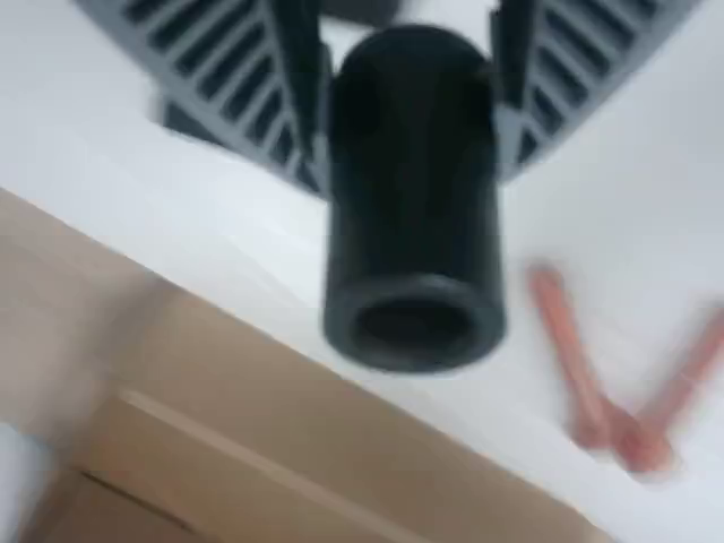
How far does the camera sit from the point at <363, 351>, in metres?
0.114 metres
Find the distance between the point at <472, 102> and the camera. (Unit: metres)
0.115 metres
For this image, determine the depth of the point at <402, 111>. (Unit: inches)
4.4 inches
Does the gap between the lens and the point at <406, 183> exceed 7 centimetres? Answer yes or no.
yes
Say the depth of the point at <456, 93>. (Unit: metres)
0.114 metres
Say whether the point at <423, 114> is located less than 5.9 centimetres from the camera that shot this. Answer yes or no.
no
